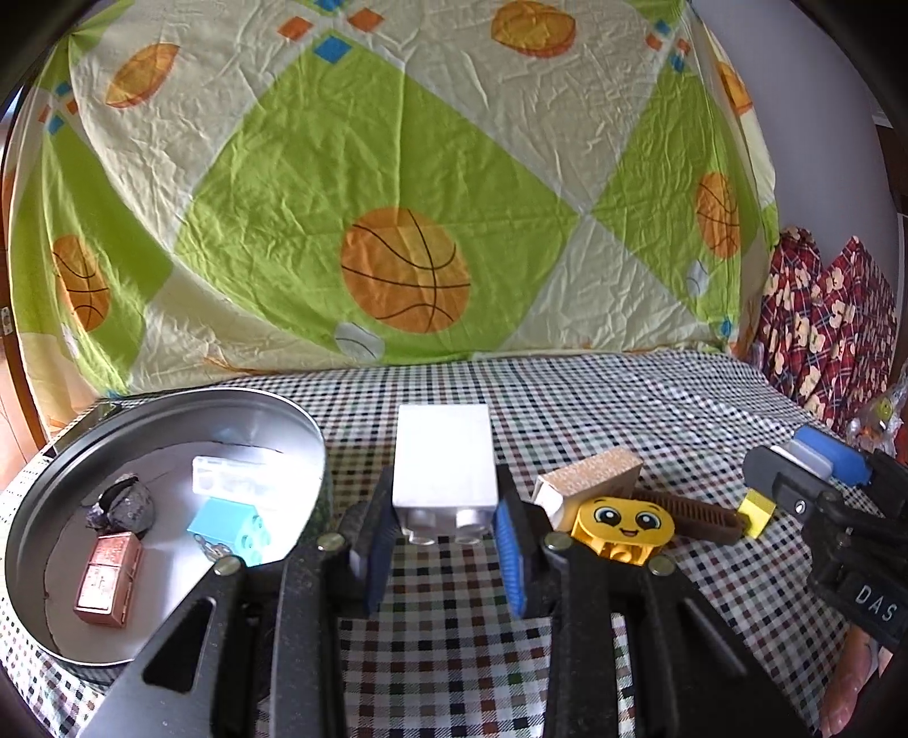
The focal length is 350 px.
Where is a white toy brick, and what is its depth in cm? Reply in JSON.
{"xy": [444, 463], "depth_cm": 10.7}
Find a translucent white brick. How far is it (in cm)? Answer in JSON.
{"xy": [227, 480], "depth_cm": 17.9}
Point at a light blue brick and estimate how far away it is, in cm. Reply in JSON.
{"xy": [233, 528], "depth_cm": 15.8}
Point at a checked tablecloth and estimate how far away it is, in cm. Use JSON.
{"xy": [454, 653], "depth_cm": 13.3}
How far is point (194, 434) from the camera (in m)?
0.27
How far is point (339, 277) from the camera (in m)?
0.38
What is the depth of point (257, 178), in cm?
30.7
